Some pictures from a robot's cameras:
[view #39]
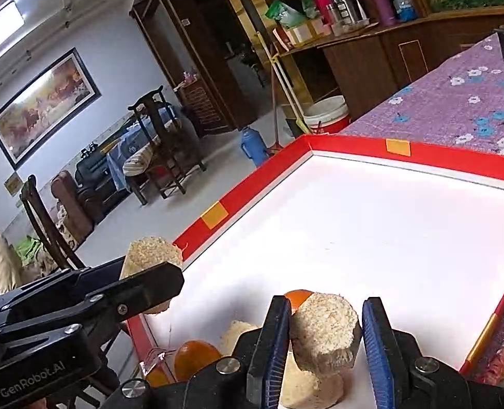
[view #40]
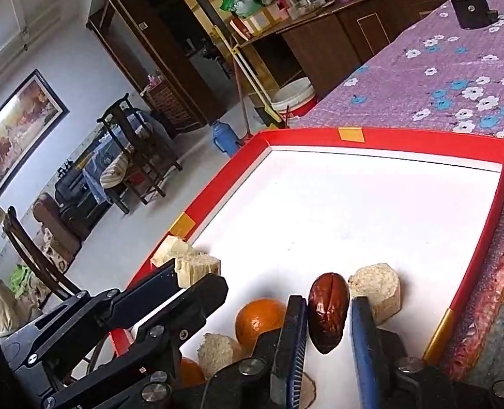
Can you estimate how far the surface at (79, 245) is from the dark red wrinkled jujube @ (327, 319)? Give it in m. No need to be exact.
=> 4.65
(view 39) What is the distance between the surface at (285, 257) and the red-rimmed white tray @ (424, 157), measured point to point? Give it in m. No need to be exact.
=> 0.14
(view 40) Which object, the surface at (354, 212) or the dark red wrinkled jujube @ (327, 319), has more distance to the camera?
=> surface at (354, 212)
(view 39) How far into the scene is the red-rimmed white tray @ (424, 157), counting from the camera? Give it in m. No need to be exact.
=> 0.23
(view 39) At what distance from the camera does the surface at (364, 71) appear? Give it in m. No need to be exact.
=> 1.47
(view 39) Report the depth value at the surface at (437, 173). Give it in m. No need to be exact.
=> 0.22
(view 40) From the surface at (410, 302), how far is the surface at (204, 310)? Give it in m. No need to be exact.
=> 0.11
